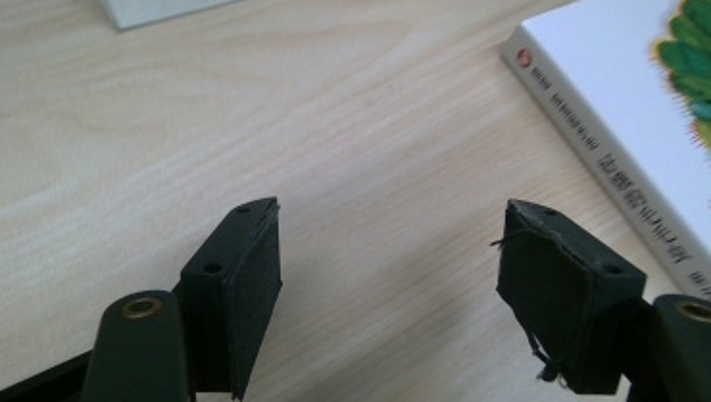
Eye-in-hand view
(1) Looking at this photo, what's the depth of the surface at (179, 81)?
Solution: ~136 mm
(2) Say the depth of the surface at (52, 125).
Solution: ~124 mm
(3) Distance of the surface at (471, 220) from the lens?
Solution: ~130 mm
(4) Length of the straight line joining the surface at (52, 125) and the surface at (471, 220)?
Solution: ~130 mm
(5) how far away is the surface at (258, 108) from the camera in this shot
Solution: ~136 mm
(6) Judge whether the surface at (269, 291) lies more than 38 mm away from the camera.
Solution: yes
(7) what depth is the surface at (490, 39) at
Solution: ~162 mm
